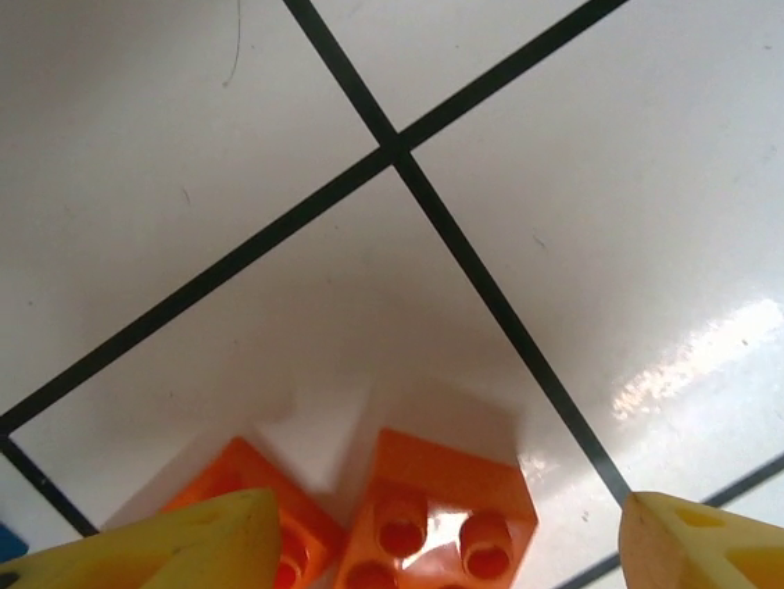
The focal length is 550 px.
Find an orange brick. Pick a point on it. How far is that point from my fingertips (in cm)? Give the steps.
Where the fingertips would meet: at (449, 517), depth ≈ 9.4 cm
Orange brick: at (446, 521), depth ≈ 9.5 cm
Forward = object depth - fingertip depth = 9.5 - 9.4 = 0.1 cm
Right of the fingertips ≈ -0.1 cm
Down from the fingertips ≈ 0.1 cm
Total distance = √(forward² + right² + down²) = √(0.1² + (-0.1)² + 0.1²) = 0.2 cm
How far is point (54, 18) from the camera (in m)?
0.094
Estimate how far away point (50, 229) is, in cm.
10.2
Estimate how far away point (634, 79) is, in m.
0.099
